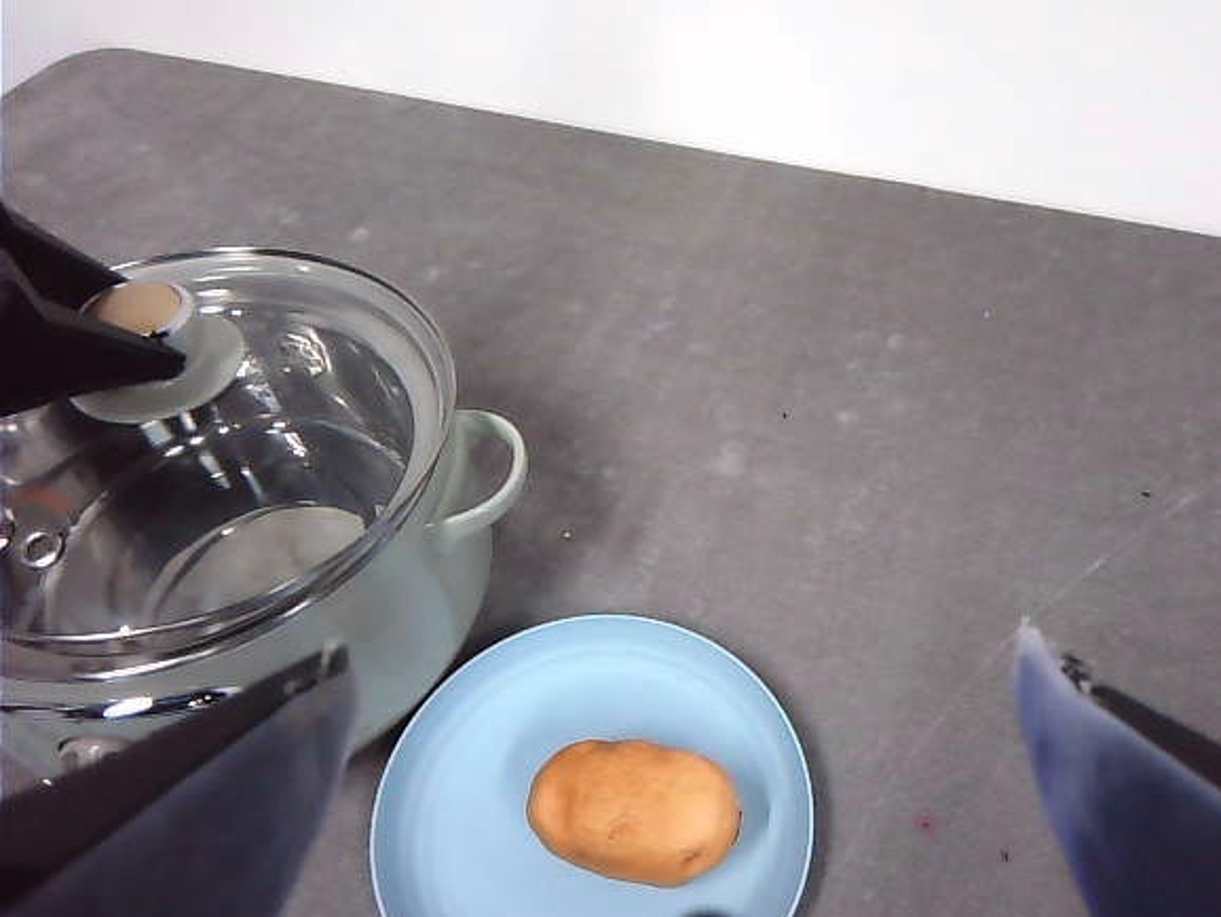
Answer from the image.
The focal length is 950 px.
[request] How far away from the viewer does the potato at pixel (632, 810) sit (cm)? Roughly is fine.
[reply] approx. 40 cm
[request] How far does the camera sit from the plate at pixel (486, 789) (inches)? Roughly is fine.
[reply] approx. 18 in
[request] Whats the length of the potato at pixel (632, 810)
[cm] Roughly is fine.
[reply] approx. 9 cm
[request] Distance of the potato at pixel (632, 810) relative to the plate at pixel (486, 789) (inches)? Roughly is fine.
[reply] approx. 4 in
